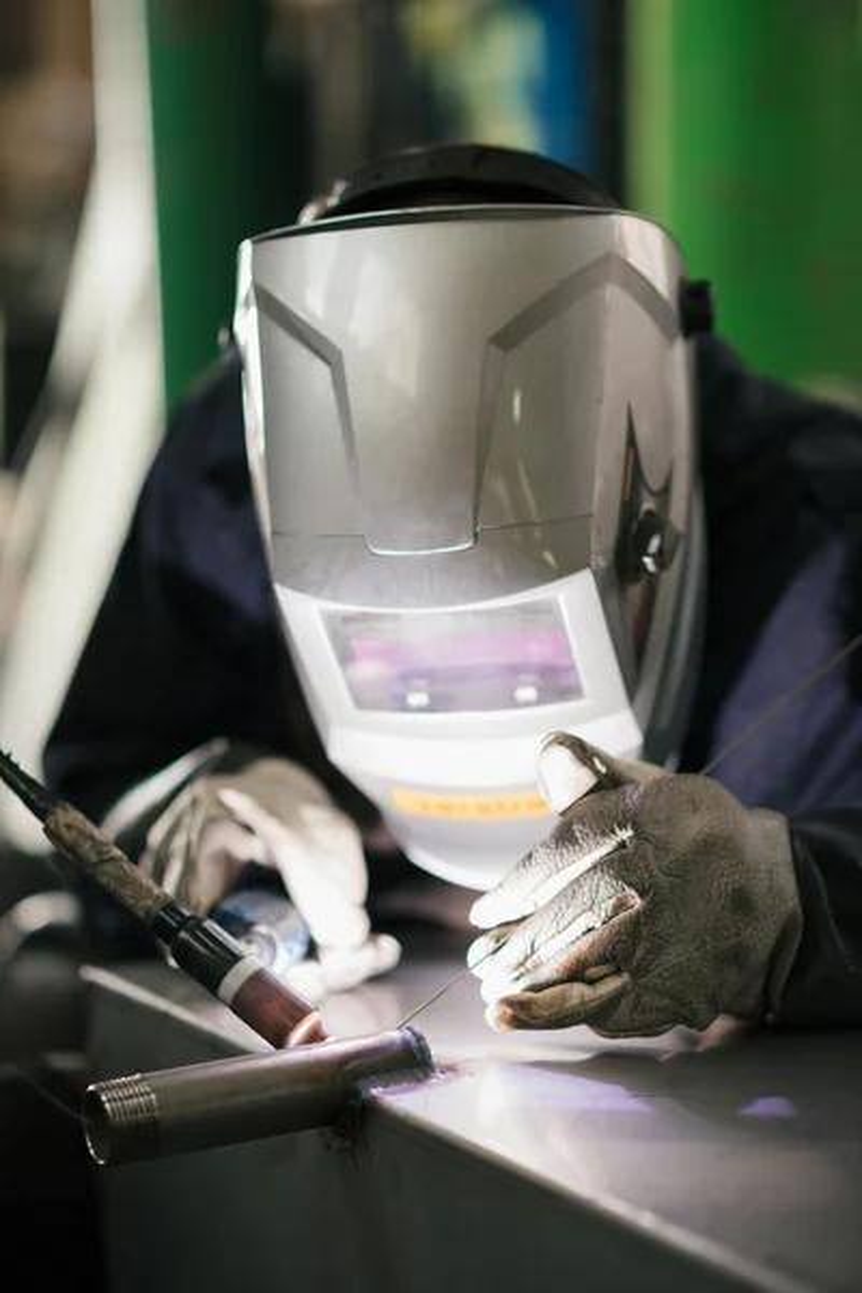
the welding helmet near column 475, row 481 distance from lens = 121.9 cm
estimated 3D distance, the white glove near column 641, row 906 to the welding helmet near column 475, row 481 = 20.2 cm
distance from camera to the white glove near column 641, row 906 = 115.2 cm
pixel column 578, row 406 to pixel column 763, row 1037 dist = 28.7 cm
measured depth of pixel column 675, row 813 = 118.1 cm
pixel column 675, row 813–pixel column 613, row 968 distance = 7.3 cm
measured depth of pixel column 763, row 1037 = 120.6 cm
